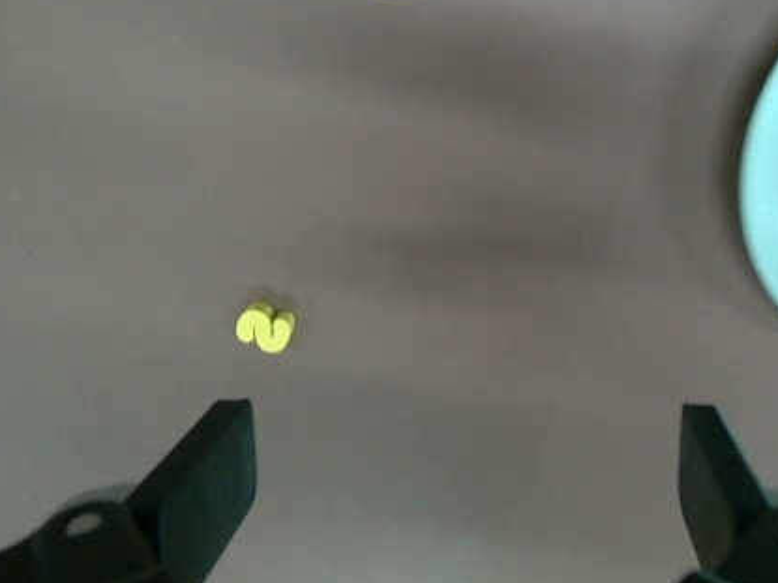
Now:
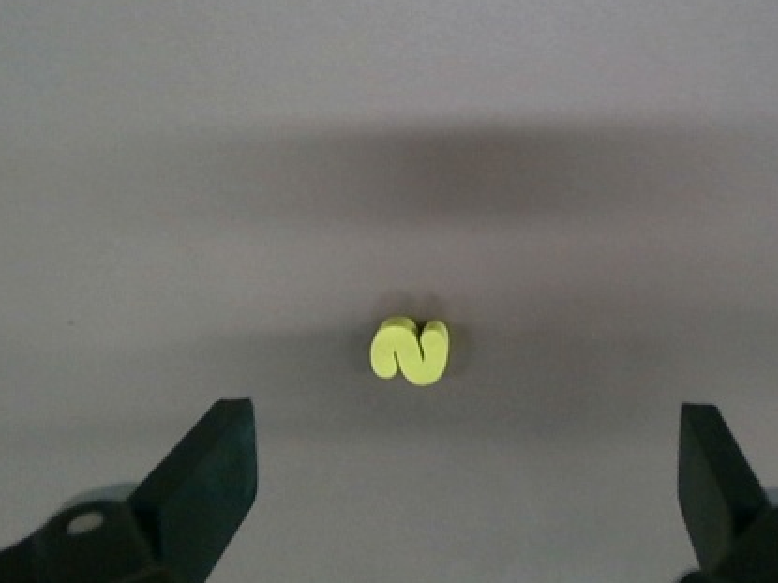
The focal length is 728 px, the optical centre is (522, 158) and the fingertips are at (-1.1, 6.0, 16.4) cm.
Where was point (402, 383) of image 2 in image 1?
[255, 348]
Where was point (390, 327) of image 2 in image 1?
[254, 310]
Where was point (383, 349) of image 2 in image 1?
[246, 324]
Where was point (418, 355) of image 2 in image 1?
[270, 332]
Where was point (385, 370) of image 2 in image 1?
[245, 337]
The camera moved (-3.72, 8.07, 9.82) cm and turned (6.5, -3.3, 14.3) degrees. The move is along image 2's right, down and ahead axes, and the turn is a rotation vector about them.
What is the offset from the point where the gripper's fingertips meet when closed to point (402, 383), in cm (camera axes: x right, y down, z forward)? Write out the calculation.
Same point in image 1: (255, 348)
Lens distortion: small
Without the rotation = (255, 348) rotated by (-6.5, 3.3, -14.3) degrees = (358, 492)
Shift in y = 492 − 383 = 109 px
Pixels from centre = 492 − 158 = 334 px
Depth = (focal length × move down − pixels from centre × move ahead) / shift = (728 × 8.07 − 334 × 9.82) / 109 = (5874.96 − 3279.88) / 109 = 2595.08 / 109 = 23.8 cm
Right of the camera = (x − centre x) × depth / focal length = (402 − 522) × 23.8 / 728 = -3.9 cm
Down from the camera = (y − centre y) × depth / focal length = (383 − 158) × 23.8 / 728 = 7.4 cm
Offset = (right, down, depth) − fingertips = (-3.9, 7.4, 23.8) − (-1.1, 6.0, 16.4) = (-2.8, 1.4, 7.4) cm
If I closed now, would that point be between the fingertips? no
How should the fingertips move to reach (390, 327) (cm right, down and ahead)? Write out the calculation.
Same point in image 1: (254, 310)
Lens distortion: small
Without the rotation = (254, 310) rotated by (-6.5, 3.3, -14.3) degrees = (348, 453)
Shift in y = 453 − 327 = 126 px
Pixels from centre = 453 − 158 = 295 px
Depth = (focal length × move down − pixels from centre × move ahead) / shift = (728 × 8.07 − 295 × 9.82) / 126 = (5874.96 − 2896.9) / 126 = 2978.06 / 126 = 23.6 cm
Right of the camera = (x − centre x) × depth / focal length = (390 − 522) × 23.6 / 728 = -4.3 cm
Down from the camera = (y − centre y) × depth / focal length = (327 − 158) × 23.6 / 728 = 5.5 cm
Offset = (right, down, depth) − fingertips = (-4.3, 5.5, 23.6) − (-1.1, 6.0, 16.4) = (-3.2, -0.5, 7.2) cm
If I closed now, would that point be between the fingertips? no
